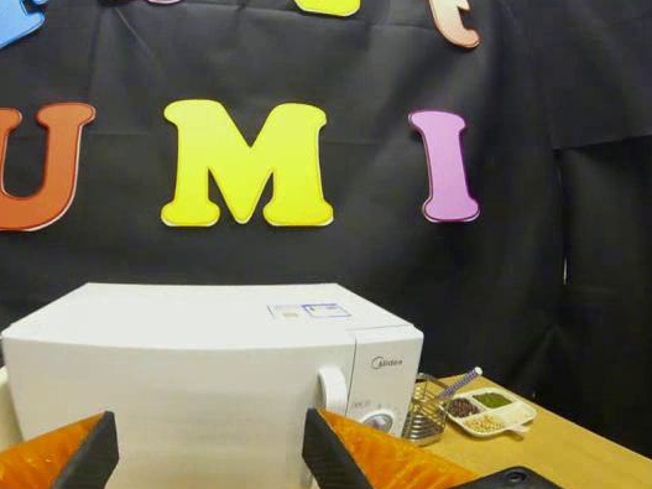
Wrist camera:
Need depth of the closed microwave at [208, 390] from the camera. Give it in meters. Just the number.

0.298

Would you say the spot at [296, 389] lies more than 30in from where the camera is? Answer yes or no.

No.

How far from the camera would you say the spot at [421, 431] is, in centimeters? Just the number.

48.8

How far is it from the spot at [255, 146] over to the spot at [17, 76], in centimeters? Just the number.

54.6

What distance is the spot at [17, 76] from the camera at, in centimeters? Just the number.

56.1

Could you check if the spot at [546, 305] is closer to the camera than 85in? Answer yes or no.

Yes.

